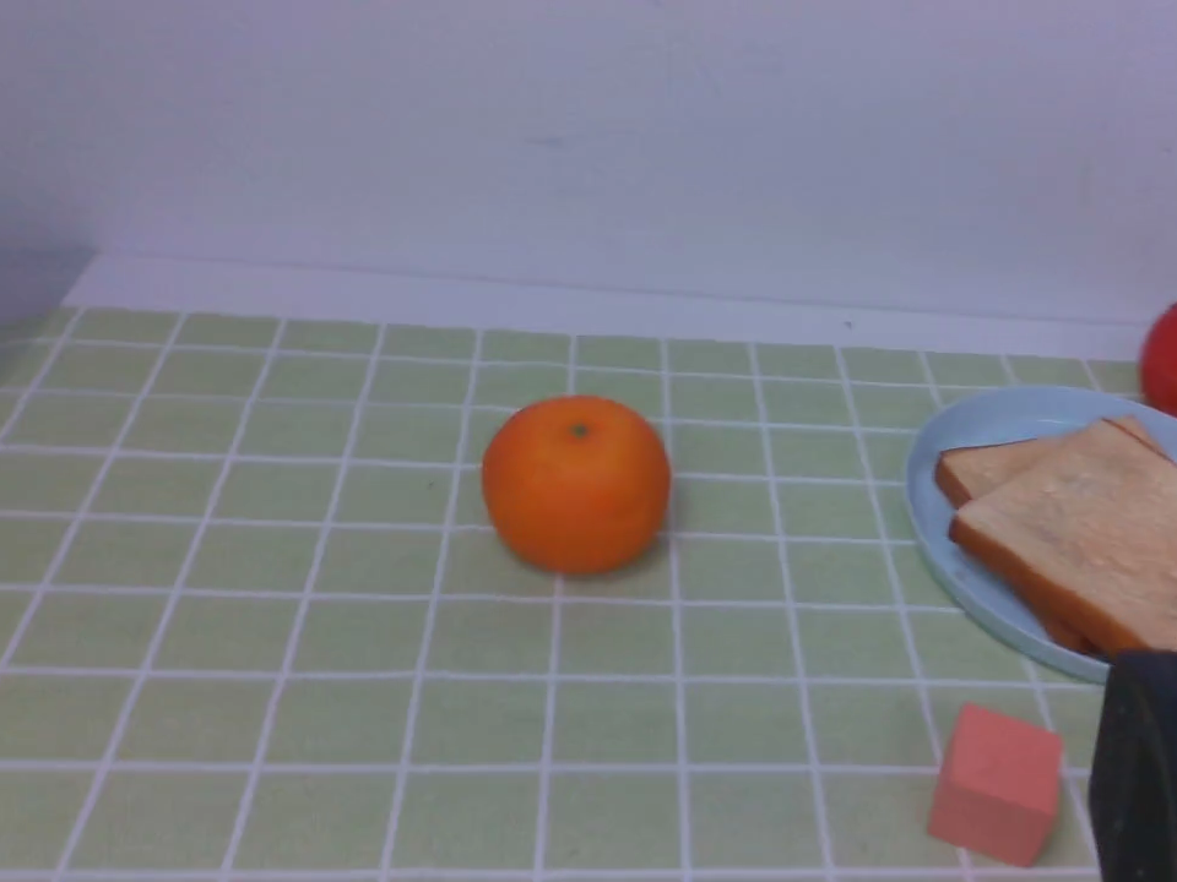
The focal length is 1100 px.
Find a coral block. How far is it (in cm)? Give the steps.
Pixel: (998, 783)
Edge pixels: (941, 768), (1057, 804)
Size in pixels = sqrt((1057 - 941)^2 + (804 - 768)^2) = 121 px
True size: about 3.9 cm
Depth = focal length * true size / size in pixels = 1100 * 3.9 / 121 = 35.5 cm
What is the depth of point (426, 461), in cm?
49.9
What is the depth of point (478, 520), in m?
0.476
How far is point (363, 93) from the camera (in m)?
0.541
